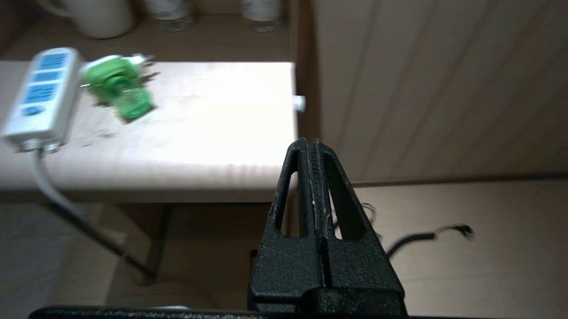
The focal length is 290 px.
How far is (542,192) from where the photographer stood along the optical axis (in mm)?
1200

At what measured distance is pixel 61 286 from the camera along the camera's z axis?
0.922m

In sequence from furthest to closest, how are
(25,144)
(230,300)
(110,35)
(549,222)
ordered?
(549,222), (230,300), (110,35), (25,144)

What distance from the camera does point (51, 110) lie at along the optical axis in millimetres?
358

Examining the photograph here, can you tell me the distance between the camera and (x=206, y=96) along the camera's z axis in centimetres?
41.5

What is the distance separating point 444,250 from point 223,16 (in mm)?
1118

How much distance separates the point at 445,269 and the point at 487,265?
16.1cm

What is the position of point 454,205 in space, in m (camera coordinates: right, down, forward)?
(0.707, 0.187, 1.203)

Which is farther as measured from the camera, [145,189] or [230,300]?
[230,300]

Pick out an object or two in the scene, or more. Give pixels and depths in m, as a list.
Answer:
- strip (40,95): 0.370 m

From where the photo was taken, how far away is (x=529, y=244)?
3.635 feet

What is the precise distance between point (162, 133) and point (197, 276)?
721mm

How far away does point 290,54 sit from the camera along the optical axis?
0.472 metres

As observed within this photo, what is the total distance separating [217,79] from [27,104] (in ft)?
0.787

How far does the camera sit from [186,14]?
48.8 centimetres

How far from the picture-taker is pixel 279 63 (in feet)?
1.509

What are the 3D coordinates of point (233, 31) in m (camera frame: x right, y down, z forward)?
(-0.092, -0.227, 0.505)

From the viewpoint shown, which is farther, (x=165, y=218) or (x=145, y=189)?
(x=165, y=218)
